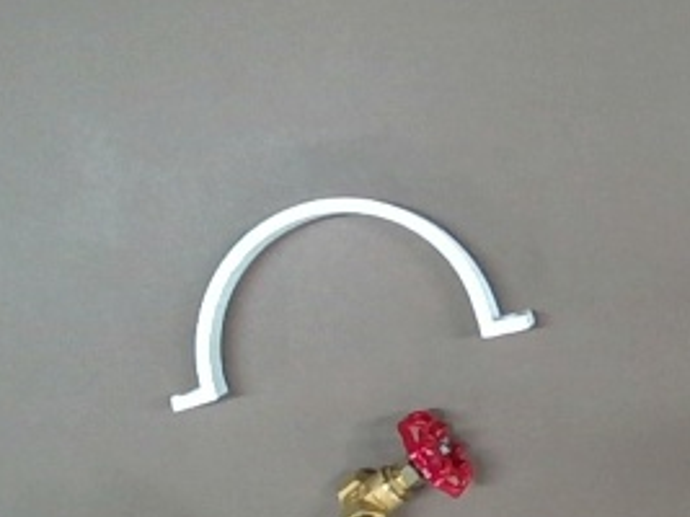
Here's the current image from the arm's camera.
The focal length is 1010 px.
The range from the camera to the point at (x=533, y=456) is 54.5 centimeters.
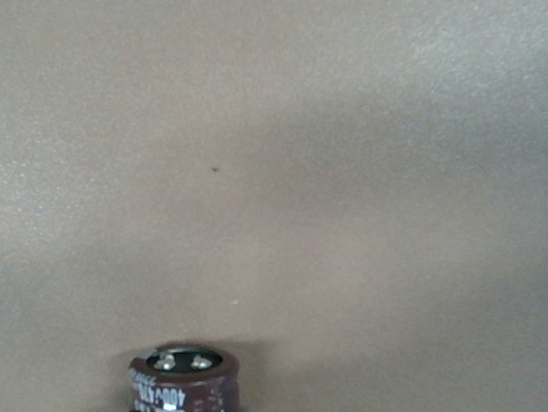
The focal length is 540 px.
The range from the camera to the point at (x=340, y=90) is 15.9 centimeters.
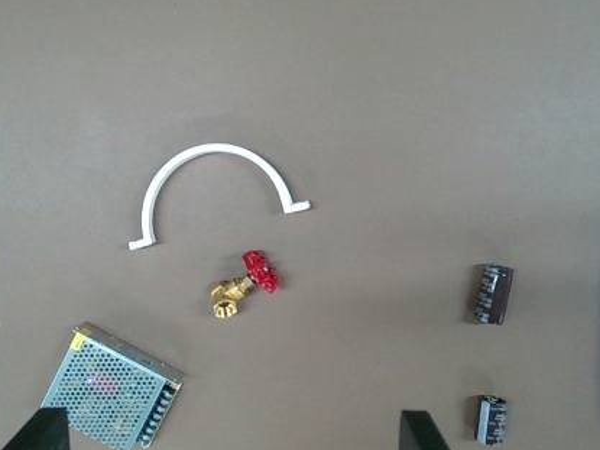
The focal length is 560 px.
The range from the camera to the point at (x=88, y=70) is 60.9 centimeters.
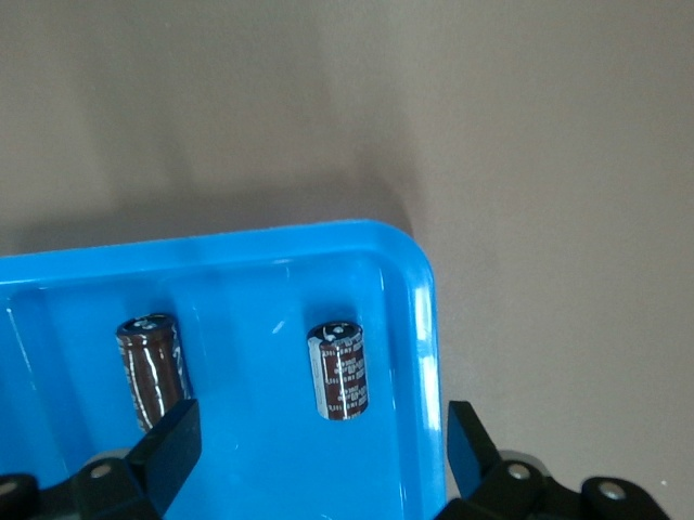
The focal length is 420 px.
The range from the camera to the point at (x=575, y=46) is 20.3 centimeters.
